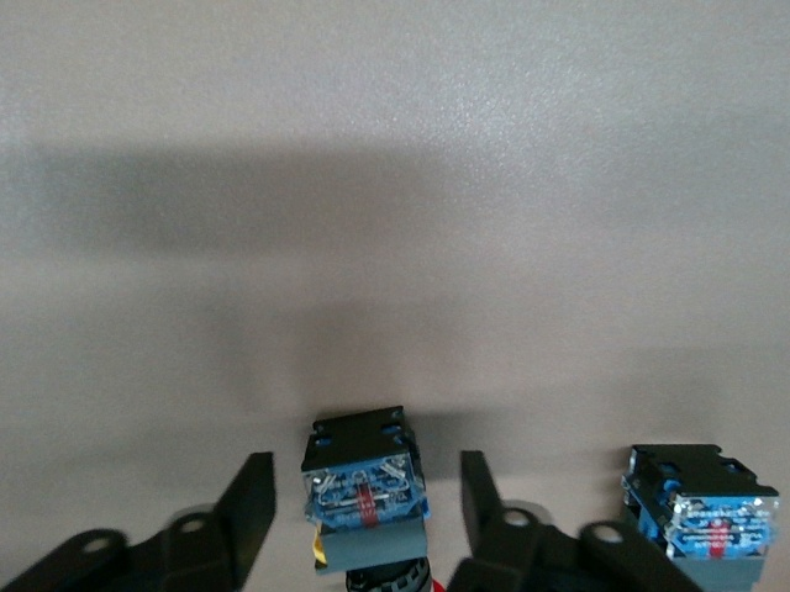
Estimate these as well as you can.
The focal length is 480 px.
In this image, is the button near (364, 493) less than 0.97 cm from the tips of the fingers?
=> no
